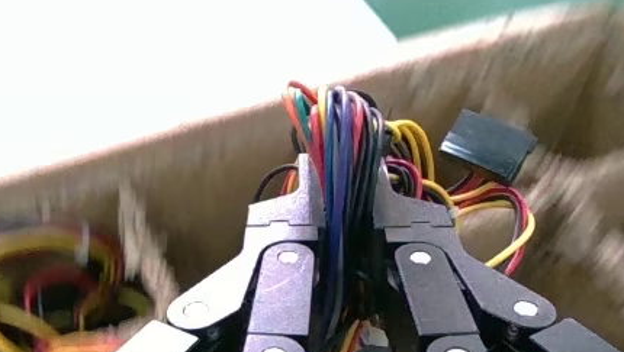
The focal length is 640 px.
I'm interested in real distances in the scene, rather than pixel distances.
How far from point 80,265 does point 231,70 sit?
0.473 meters

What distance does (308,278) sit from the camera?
0.108 m

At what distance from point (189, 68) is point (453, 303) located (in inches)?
25.39

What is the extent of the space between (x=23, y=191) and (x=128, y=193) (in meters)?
0.042

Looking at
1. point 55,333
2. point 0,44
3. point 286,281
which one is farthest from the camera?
point 0,44

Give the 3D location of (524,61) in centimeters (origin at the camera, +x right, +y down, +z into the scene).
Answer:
(11.1, -6.0, 33.1)

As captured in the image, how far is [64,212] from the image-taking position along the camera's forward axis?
0.868ft

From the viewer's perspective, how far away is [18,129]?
63.8 cm

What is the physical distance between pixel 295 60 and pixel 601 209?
0.468 m

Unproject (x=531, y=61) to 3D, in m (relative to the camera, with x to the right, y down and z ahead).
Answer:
(0.115, -0.060, 0.333)

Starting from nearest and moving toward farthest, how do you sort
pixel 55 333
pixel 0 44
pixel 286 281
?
pixel 286 281
pixel 55 333
pixel 0 44

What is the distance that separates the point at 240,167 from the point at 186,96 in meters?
0.408

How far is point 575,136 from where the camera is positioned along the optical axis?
1.210ft

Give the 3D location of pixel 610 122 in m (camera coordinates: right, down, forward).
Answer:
(0.162, -0.029, 0.347)

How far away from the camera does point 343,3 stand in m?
0.798

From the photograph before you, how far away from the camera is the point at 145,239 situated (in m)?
0.255

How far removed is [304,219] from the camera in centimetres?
12.9

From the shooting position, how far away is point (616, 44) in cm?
33.4

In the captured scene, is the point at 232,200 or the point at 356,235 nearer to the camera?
the point at 356,235

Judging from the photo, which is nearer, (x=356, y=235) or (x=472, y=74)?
(x=356, y=235)

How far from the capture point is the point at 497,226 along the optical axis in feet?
0.867

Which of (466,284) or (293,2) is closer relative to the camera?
(466,284)
